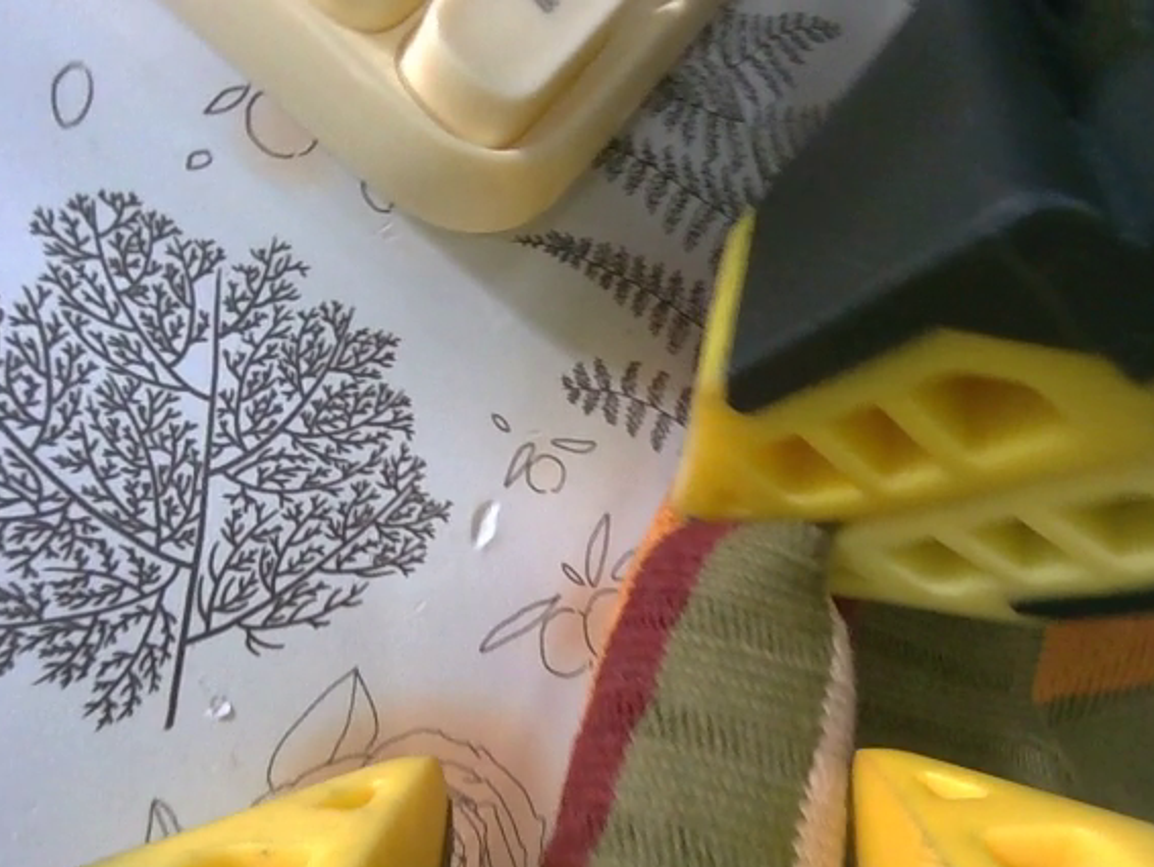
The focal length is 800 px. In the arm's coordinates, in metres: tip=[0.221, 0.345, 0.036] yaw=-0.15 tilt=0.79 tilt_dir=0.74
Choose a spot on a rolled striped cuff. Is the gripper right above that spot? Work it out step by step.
Rolled striped cuff: at (696, 745)
Where the gripper would land: (650, 792)
Error right in the picture ≈ 0.001 m
Error up in the picture ≈ 0.006 m
Picture right, in the arm's axes = (cos(yaw), sin(yaw)) = (cos(-0.15), sin(-0.15)) = (0.989, -0.149)
Picture up, in the arm's axes = (-sin(yaw), cos(yaw)) = (0.149, 0.989)
Move = error right × picture right + error up × picture up = 0.001 × (0.989, -0.149) + 0.006 × (0.149, 0.989) = (0.002, 0.006) m
Goal = tip + move = (0.221, 0.345) + (0.002, 0.006) = (0.223, 0.351) m
Length of the move = √(0.002² + 0.006²) = 0.006 m
Lined up (within 0.02 m)? 0.006 < 0.02, so yes
